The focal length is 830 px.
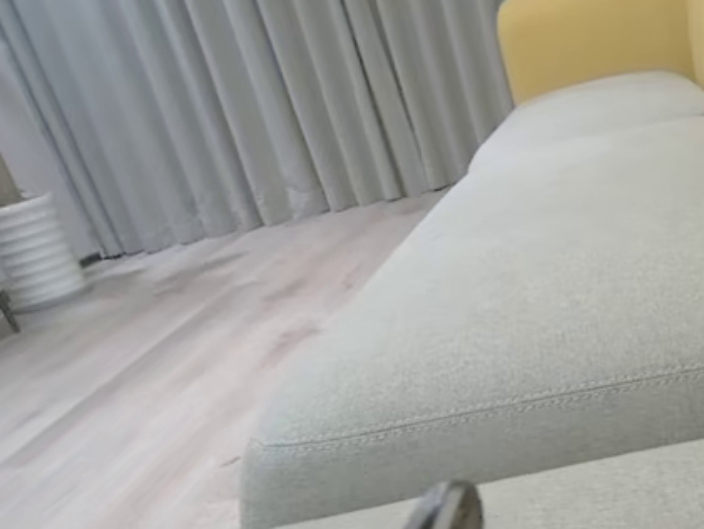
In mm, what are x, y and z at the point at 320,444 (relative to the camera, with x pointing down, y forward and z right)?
(124, 599, -24)

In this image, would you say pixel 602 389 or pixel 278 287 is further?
pixel 278 287

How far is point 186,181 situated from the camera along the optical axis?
13.435 feet

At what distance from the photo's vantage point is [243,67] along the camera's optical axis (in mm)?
3895

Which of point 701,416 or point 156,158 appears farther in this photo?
point 156,158

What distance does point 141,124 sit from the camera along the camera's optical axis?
407.8cm

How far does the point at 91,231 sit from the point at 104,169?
0.292m

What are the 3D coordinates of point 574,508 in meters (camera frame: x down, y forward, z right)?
(0.097, 0.322, 0.086)

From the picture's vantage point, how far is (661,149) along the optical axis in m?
1.126

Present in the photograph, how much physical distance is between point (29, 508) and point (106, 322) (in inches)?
54.55

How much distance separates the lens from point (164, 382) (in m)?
2.115

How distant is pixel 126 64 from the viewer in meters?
4.024

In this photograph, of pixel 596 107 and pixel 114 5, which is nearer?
pixel 596 107

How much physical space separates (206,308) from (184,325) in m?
0.158

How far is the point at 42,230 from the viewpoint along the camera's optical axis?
347.5 cm

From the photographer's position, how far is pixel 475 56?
360.5cm

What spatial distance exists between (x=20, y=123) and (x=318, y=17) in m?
1.287
